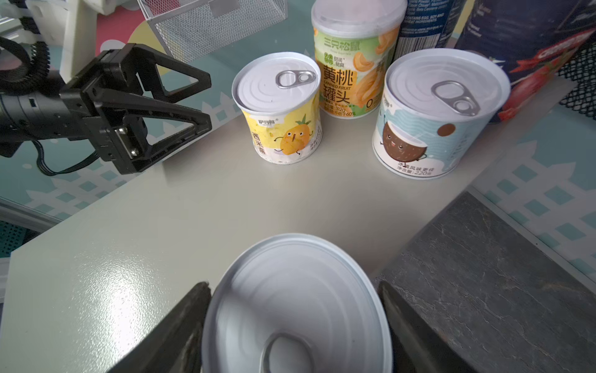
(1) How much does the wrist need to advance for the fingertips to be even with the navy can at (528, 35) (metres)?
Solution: about 0.098 metres
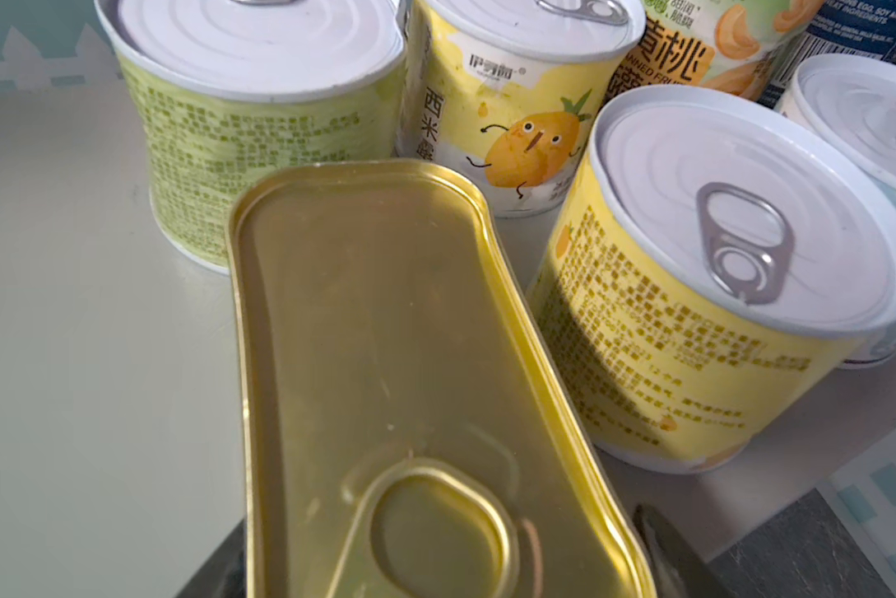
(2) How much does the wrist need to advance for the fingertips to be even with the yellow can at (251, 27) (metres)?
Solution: about 0.080 metres
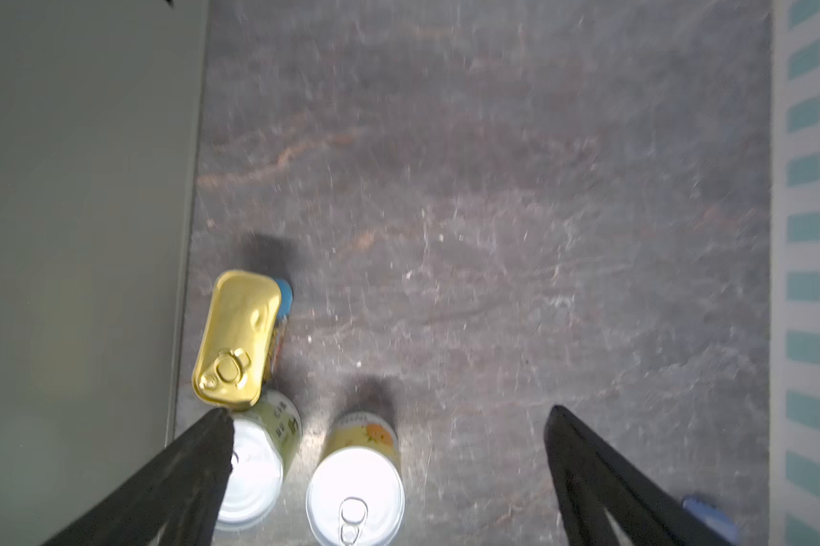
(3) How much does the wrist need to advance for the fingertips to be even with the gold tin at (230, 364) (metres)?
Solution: about 0.133 metres
